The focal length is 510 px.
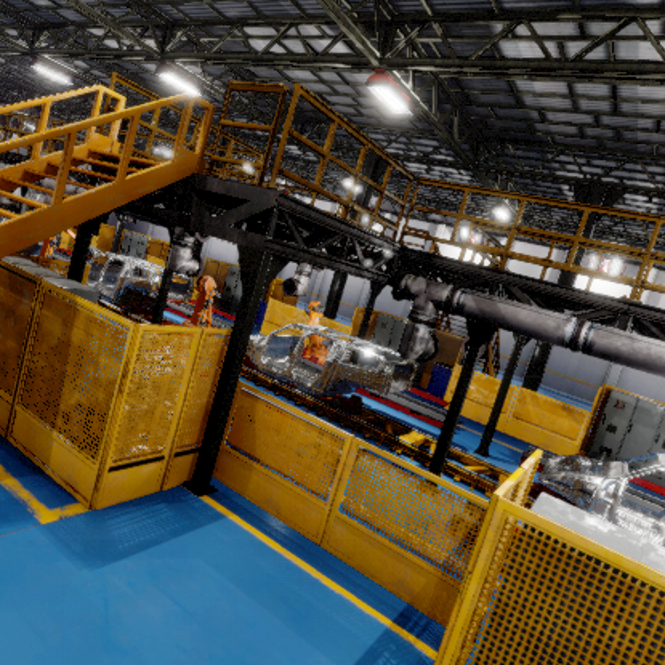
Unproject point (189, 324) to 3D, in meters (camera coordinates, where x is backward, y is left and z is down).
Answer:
(-11.72, 3.34, -0.20)

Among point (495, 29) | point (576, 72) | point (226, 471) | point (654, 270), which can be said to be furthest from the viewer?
point (654, 270)

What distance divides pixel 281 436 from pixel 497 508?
12.6ft

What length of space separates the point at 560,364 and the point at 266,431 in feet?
89.6

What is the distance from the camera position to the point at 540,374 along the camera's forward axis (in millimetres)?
16629

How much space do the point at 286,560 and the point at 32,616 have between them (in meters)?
2.74

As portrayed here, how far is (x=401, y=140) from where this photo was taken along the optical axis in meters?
21.2

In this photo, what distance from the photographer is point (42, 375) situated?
6453 millimetres

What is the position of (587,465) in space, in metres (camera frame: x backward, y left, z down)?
(-10.63, -5.05, 2.64)

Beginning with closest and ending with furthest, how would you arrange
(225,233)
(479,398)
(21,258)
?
(225,233) → (21,258) → (479,398)

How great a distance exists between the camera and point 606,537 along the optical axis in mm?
3661

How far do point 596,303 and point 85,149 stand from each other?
848 cm

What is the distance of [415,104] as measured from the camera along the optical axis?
13229mm

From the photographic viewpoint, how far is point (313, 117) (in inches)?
839

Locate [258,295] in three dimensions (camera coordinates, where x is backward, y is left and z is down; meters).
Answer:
(-6.73, 1.00, -0.50)

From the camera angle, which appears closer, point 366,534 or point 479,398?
point 366,534

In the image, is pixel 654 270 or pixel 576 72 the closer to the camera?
pixel 576 72

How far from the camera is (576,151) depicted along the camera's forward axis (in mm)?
16519

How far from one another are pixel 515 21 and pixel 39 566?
11678 mm

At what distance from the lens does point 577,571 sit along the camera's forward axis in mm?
3558

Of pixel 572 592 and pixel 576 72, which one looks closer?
pixel 572 592

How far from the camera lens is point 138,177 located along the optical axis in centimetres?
654

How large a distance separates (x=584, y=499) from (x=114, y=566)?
824 cm
